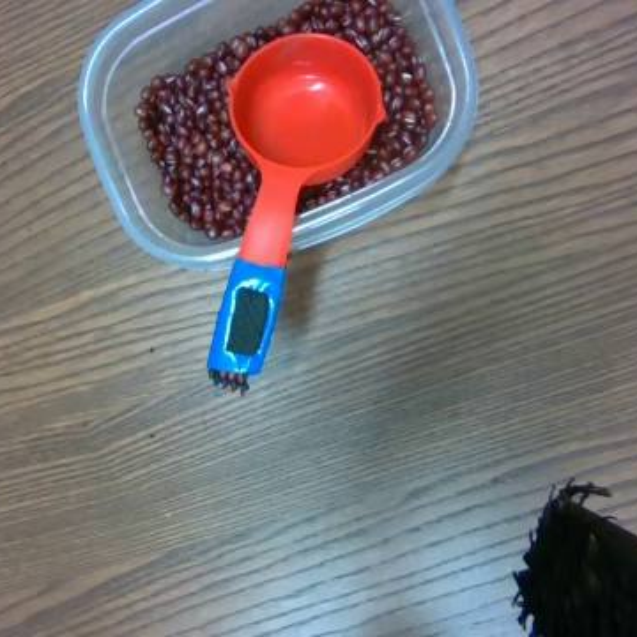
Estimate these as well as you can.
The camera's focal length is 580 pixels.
Would the tool's pointing direction hit within 30 mm of the orange scoop at column 308, row 107?
Answer: nope
